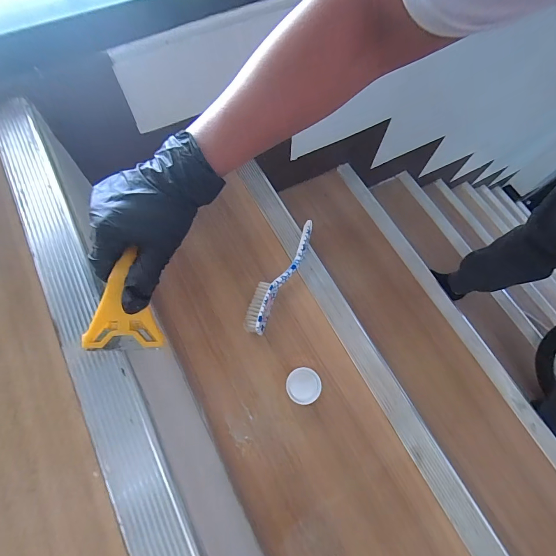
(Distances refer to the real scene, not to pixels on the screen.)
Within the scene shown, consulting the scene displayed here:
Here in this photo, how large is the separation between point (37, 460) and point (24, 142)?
0.320 metres

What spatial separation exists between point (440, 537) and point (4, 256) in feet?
1.937

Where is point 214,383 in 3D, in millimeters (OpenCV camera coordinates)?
(-91, 151, 460)

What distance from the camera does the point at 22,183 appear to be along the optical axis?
1.087ft

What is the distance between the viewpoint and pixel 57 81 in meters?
0.406

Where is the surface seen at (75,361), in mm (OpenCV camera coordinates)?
(-169, 70, 270)

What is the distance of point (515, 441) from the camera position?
63.3cm

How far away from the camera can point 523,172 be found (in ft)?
5.945

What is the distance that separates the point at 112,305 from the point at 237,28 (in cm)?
38.1

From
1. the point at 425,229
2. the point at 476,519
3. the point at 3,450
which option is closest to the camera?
the point at 3,450

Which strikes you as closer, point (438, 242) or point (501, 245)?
point (501, 245)

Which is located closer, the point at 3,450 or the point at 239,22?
the point at 3,450

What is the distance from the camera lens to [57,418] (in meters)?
0.256

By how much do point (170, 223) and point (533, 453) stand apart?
0.793 m

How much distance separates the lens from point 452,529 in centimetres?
40.5

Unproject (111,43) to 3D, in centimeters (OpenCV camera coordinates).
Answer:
(-20.2, -28.4, 39.0)

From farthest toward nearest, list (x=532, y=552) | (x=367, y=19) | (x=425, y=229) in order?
(x=425, y=229)
(x=532, y=552)
(x=367, y=19)

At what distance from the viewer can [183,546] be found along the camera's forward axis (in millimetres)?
229

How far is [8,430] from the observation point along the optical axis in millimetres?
252

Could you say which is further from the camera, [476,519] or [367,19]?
[476,519]

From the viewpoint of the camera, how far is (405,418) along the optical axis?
45.5 cm

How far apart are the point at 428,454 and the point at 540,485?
36.8cm

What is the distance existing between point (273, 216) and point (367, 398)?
329 millimetres
